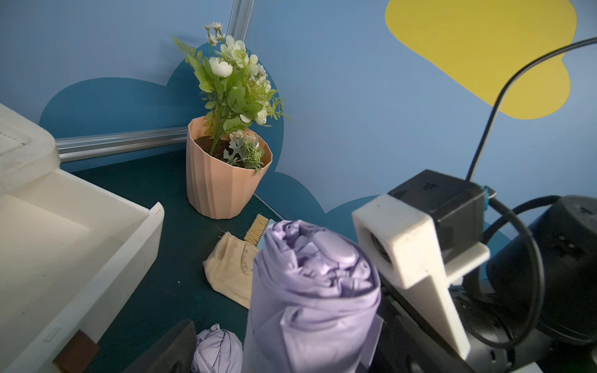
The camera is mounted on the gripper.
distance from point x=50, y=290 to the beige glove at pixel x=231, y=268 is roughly 27.6 cm
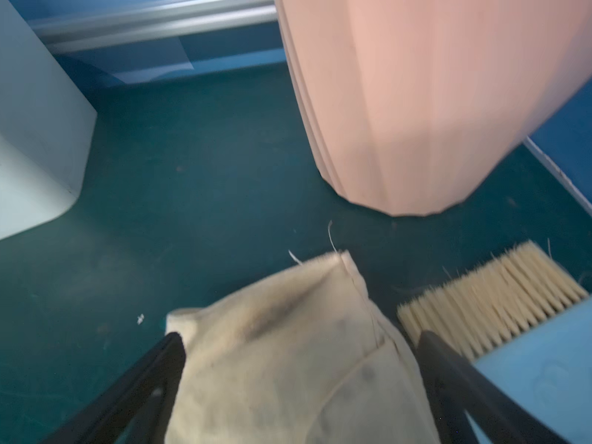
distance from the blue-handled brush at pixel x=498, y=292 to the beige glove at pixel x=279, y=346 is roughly 14.8 cm
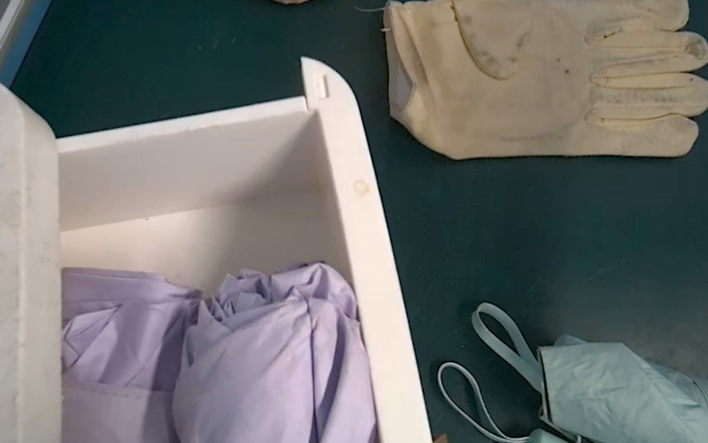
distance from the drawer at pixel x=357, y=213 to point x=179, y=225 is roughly 9.3 cm
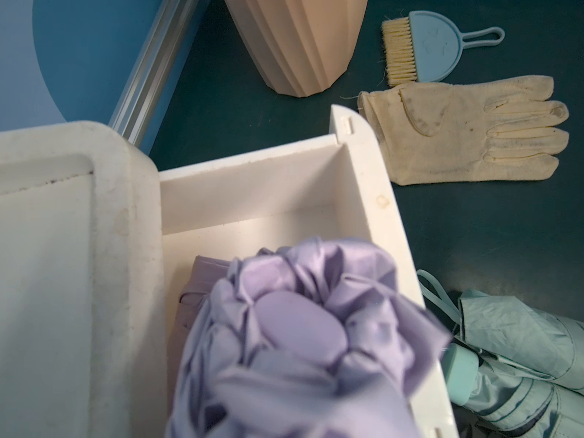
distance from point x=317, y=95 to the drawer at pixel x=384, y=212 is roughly 33.5 cm
